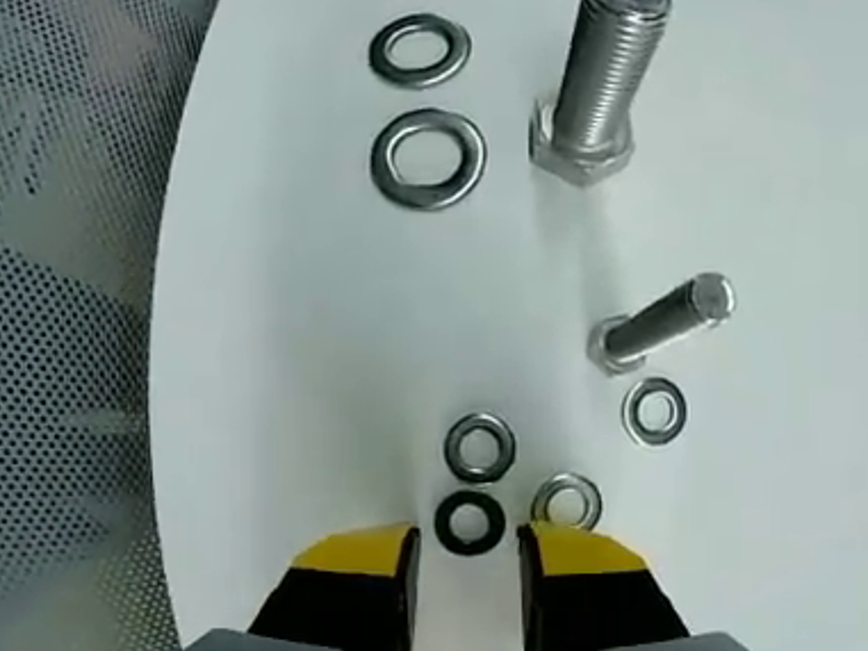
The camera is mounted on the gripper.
How far is the small washer at pixel x=477, y=422 from where the picture was taken?
Options: 60 mm | 128 mm | 275 mm
Answer: 128 mm
For my lab report, what is the width of the small washer at pixel x=477, y=422? No need to be exact.
Answer: 19 mm
